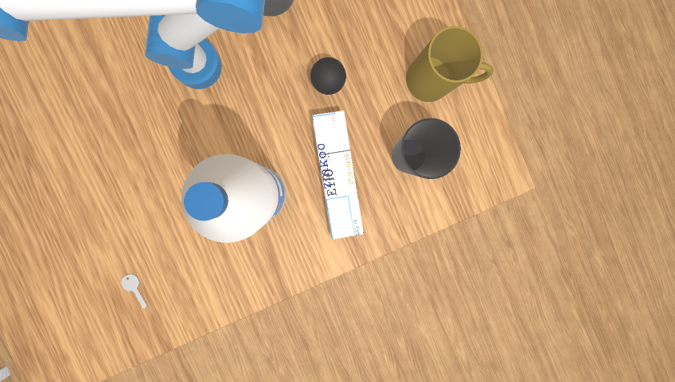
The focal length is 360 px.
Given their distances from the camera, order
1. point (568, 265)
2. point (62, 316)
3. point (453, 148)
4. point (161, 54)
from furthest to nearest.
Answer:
point (568, 265)
point (62, 316)
point (453, 148)
point (161, 54)

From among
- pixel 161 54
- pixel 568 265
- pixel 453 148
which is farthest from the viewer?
pixel 568 265

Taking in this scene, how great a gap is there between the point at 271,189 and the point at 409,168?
21.4 cm

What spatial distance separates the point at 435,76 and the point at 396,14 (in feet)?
0.57

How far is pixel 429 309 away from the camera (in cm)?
127.4

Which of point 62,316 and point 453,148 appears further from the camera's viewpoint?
point 62,316

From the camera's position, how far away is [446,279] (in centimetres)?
127.8

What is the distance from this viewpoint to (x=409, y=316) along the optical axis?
126.8 cm

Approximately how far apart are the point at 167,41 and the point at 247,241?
310mm

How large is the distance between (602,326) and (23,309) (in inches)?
66.67

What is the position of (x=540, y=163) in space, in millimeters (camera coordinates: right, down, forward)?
(738, -100, 1302)

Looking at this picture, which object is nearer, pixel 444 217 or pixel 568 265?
pixel 444 217

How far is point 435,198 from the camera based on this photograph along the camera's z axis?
61.0cm

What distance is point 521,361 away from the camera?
1304 millimetres

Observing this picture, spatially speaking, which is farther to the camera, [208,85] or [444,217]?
[444,217]

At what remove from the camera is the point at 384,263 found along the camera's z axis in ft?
4.13

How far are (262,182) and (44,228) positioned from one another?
44.6 cm

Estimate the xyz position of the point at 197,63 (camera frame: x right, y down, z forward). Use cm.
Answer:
(-20.4, -18.5, 51.8)

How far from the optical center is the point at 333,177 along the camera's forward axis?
559 millimetres

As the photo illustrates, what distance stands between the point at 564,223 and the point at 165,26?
140.4 centimetres

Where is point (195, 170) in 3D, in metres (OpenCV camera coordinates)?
(-0.135, -0.019, 0.341)

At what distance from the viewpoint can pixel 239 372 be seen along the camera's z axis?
4.011ft

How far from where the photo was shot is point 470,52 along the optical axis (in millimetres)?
523
